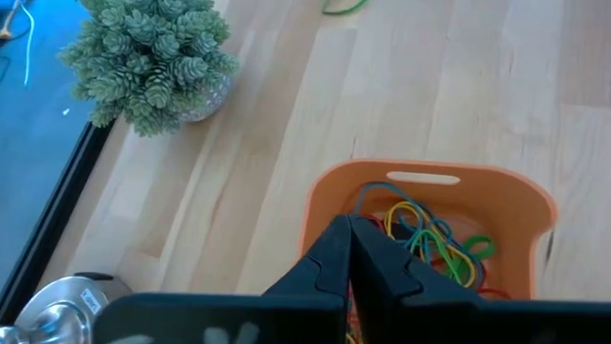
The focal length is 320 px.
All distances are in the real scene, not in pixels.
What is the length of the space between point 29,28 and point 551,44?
8.756 ft

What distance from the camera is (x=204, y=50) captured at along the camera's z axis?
0.272 m

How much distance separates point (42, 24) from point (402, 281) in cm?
263.9

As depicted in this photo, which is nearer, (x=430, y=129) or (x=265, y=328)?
(x=265, y=328)

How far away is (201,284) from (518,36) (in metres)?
0.379

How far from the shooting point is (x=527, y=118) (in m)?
0.266

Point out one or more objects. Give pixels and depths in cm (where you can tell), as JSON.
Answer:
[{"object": "spiky green plant", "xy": [148, 59], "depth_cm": 26.2}, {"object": "orange bin", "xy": [422, 176]}]

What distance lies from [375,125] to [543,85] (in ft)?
0.482

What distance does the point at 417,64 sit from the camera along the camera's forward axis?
0.312m

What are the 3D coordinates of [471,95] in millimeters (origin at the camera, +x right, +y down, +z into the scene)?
(152, -70, 286)

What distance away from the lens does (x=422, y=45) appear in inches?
12.55

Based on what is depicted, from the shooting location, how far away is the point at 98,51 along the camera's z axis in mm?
256

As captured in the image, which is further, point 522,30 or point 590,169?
point 522,30

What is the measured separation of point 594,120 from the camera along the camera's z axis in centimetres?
25.1

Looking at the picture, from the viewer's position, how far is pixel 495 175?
18.8 centimetres

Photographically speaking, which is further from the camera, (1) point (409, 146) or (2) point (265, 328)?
(1) point (409, 146)

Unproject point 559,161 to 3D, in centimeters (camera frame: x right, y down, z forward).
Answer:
(20.3, -0.8, 24.8)

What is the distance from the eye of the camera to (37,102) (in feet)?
5.548
